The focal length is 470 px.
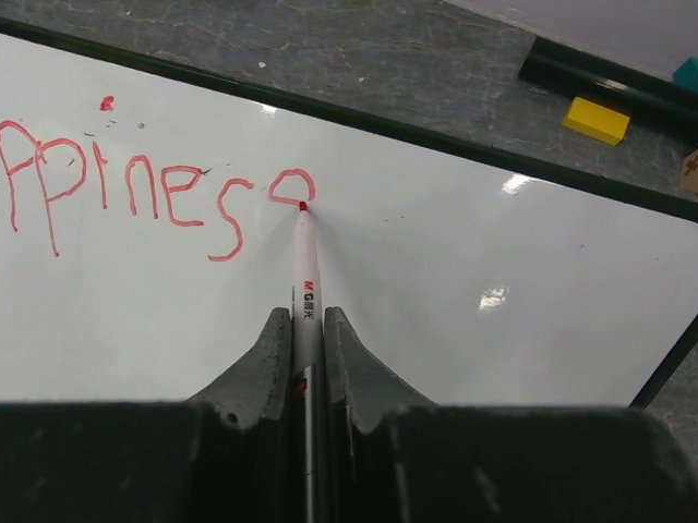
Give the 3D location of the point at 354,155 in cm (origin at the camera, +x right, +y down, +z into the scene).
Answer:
(0.2, -3.9, 17.4)

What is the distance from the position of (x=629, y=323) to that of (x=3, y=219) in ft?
0.92

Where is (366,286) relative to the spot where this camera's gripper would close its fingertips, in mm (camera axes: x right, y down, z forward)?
(19, -8, 47)

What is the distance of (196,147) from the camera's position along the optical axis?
7.21 inches

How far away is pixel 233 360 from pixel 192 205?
7.9 centimetres

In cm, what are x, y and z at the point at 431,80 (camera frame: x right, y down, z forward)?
(7.8, -17.3, 45.5)

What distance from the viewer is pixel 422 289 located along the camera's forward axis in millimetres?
192

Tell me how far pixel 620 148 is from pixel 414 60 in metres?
0.20

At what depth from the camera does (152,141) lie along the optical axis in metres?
0.18

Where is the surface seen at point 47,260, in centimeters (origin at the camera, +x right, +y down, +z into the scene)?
(-15.0, 0.0, 22.2)

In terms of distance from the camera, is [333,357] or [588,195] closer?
[333,357]

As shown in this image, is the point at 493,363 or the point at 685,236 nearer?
the point at 685,236

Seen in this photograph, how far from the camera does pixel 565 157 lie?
0.43m

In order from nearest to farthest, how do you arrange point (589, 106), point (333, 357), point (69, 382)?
point (333, 357), point (69, 382), point (589, 106)

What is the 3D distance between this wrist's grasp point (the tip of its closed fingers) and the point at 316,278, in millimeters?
13

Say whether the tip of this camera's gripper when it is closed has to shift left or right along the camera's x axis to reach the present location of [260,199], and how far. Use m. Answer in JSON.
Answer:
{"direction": "left", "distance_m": 0.024}

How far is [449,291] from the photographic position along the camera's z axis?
7.48 inches

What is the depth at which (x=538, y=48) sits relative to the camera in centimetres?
43.6

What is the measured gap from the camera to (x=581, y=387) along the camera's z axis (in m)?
0.20

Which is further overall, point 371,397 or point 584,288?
point 584,288

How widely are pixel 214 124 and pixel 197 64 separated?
12.75 inches

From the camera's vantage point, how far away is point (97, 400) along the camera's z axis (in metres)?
0.26

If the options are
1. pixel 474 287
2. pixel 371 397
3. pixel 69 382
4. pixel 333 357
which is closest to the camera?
pixel 371 397

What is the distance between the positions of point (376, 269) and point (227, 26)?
1.279 ft

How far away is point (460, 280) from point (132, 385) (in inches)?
7.21

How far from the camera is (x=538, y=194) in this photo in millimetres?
170

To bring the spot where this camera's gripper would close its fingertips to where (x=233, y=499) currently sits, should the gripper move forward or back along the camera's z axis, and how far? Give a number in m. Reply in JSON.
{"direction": "back", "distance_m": 0.111}
